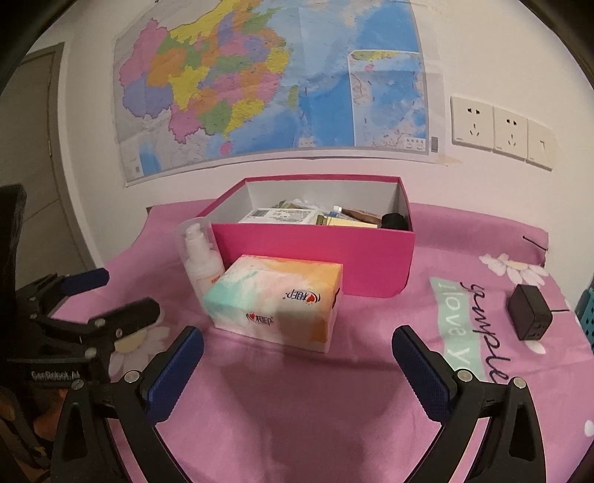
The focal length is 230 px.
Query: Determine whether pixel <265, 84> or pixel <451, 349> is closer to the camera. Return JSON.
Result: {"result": "pixel <451, 349>"}
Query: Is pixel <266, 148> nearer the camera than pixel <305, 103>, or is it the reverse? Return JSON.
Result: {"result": "pixel <305, 103>"}
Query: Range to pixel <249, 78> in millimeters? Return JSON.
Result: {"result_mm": 358}
